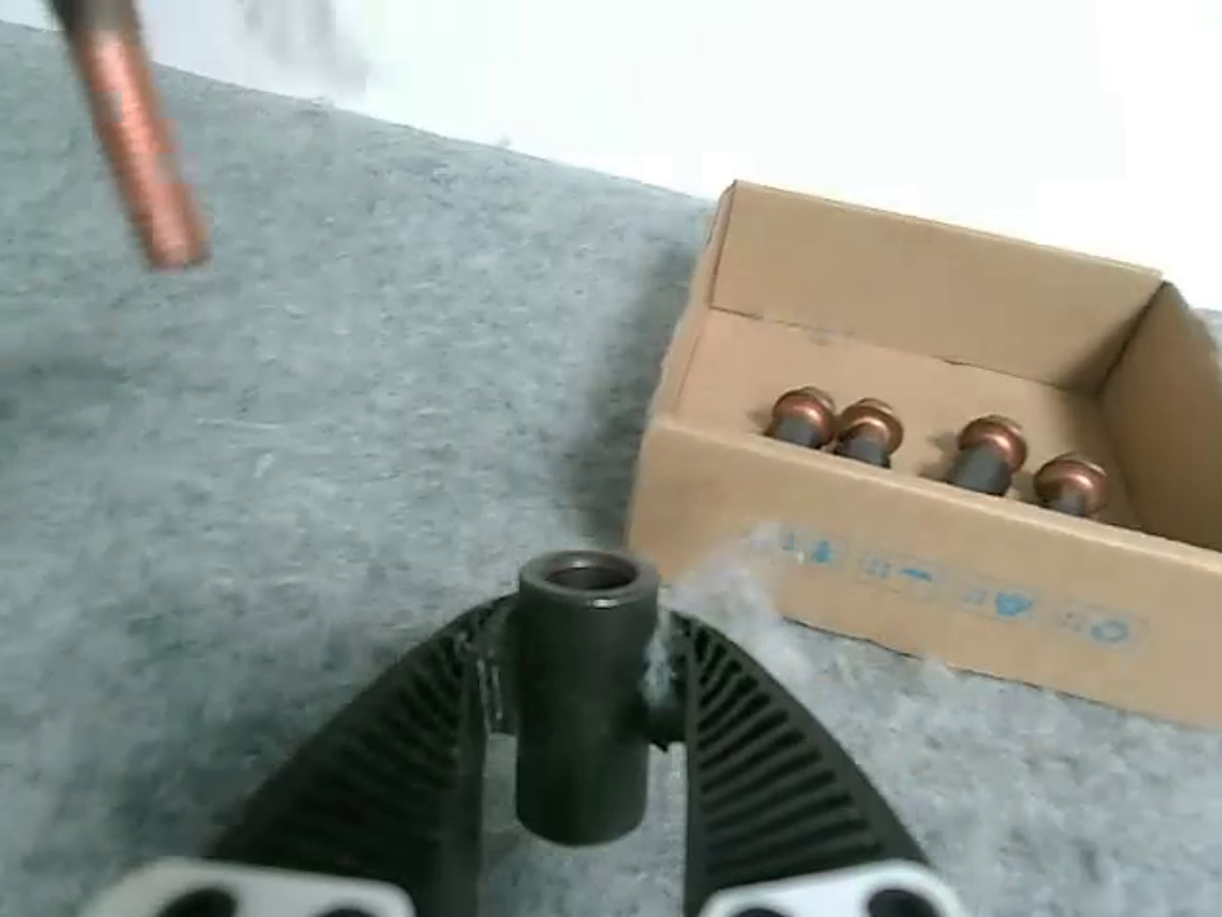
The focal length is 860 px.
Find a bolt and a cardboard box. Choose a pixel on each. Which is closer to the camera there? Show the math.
Bolt: at (990, 457), depth ≈ 25.2 cm
Cardboard box: at (948, 323), depth ≈ 31.5 cm
Depths: 25.2 < 31.5
Closer: bolt
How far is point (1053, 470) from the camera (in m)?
0.254
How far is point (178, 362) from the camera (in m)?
0.266
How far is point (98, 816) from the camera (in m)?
0.162
